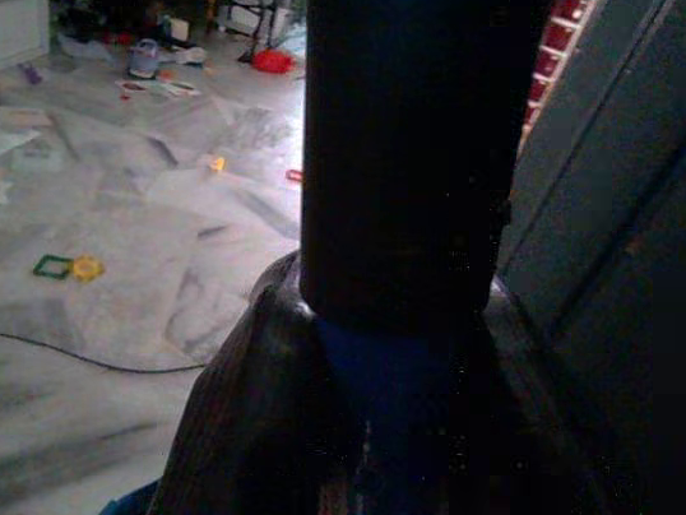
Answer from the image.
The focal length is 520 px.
Query: In this image, which is closer: point column 24, row 413 or point column 151, row 307?
[A] point column 151, row 307
[B] point column 24, row 413
Result: [B]
Query: Point column 128, row 369 or point column 429, row 442: which one is nearer the camera?
[A] point column 128, row 369
[B] point column 429, row 442
Result: [B]
Query: Please tell me the depth of point column 611, row 296 as seen from the camera.
[A] 316.2cm
[B] 44.0cm
[C] 84.9cm
[D] 163.8cm
Result: [B]
Query: depth of point column 570, row 334
[A] 47.2cm
[B] 100.6cm
[C] 22.1cm
[D] 10.4cm
Result: [A]
